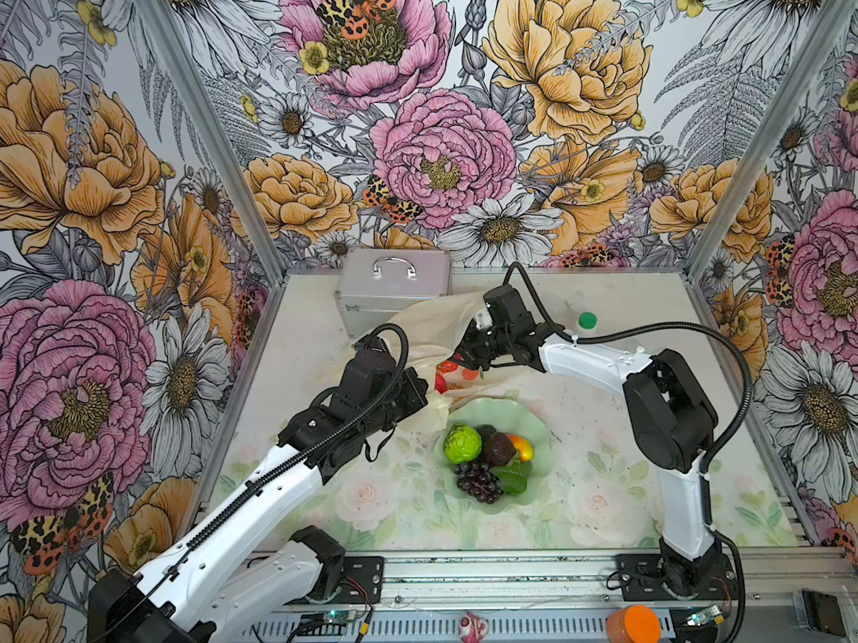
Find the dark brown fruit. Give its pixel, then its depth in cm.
(500, 449), 81.0 cm
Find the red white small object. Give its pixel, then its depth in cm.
(473, 628), 67.0 cm
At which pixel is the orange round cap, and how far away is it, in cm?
(636, 623), 62.7 cm
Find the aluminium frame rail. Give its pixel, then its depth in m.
(778, 595), 0.741 m
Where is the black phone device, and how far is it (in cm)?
(823, 612), 70.2 cm
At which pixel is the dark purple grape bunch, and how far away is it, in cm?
(475, 477), 79.5 cm
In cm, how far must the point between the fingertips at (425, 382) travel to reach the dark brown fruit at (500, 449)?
18.9
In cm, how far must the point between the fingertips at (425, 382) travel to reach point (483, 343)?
13.1
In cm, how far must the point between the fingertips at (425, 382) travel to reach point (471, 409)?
16.7
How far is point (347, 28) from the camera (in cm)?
82.5
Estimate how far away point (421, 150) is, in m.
1.012
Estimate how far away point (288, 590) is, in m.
0.597
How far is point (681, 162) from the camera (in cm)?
103.9
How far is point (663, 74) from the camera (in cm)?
89.0
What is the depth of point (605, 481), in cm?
86.8
